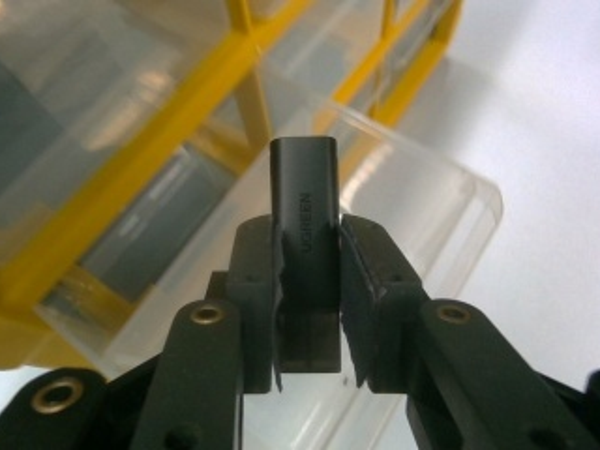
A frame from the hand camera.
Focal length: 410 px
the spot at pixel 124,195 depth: 13 cm.
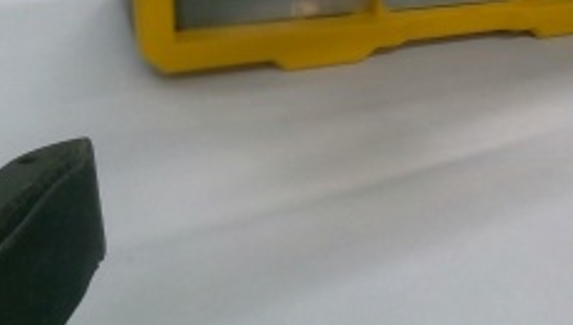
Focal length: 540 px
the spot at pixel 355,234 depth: 21 cm.
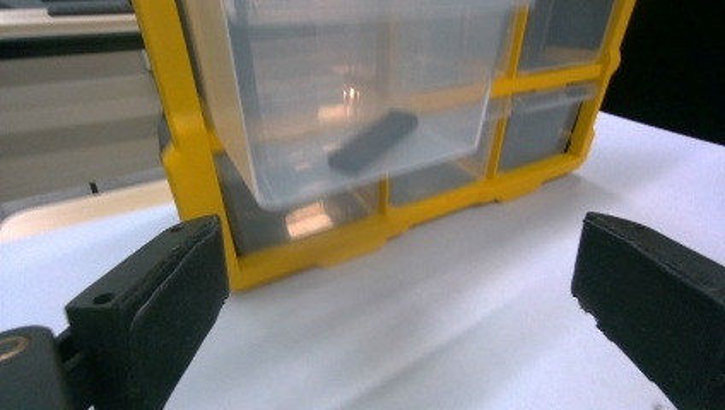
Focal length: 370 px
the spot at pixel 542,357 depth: 22 cm.
